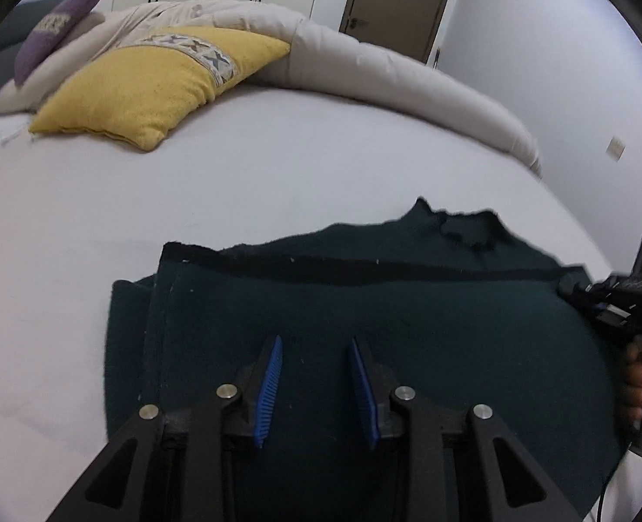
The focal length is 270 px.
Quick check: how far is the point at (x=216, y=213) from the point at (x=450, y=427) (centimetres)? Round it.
About 19 cm.
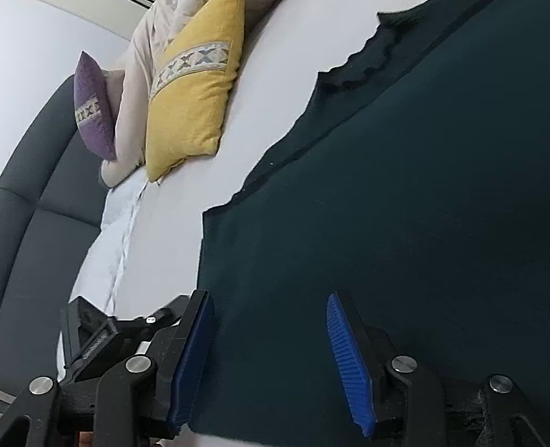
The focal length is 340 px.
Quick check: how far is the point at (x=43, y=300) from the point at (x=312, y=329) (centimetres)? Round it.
About 175 cm.
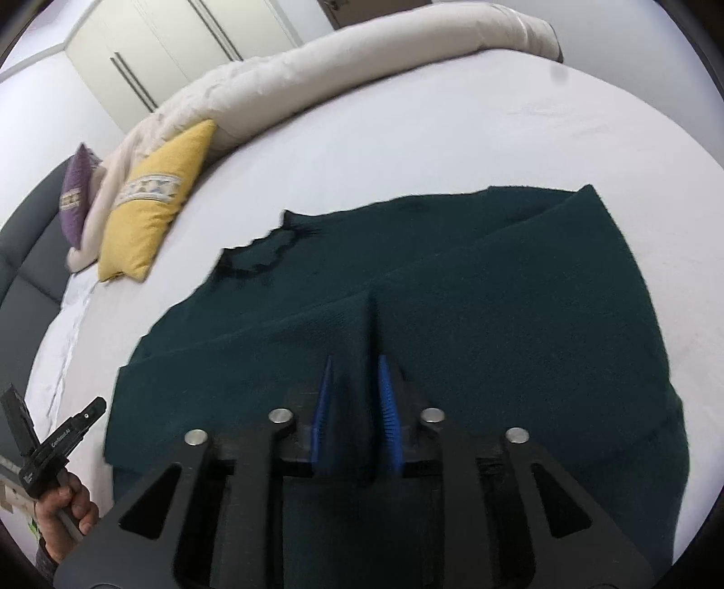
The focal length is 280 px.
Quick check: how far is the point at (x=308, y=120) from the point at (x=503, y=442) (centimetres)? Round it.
About 59 cm.
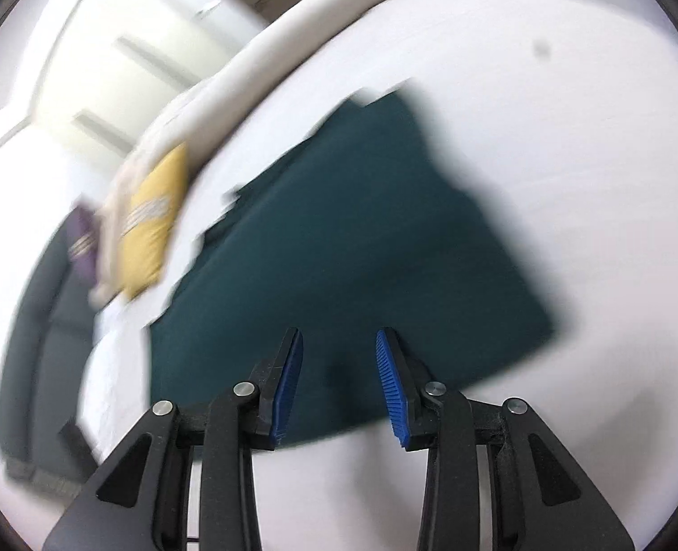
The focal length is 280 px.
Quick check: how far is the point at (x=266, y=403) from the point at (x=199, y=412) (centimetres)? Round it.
About 2 cm.
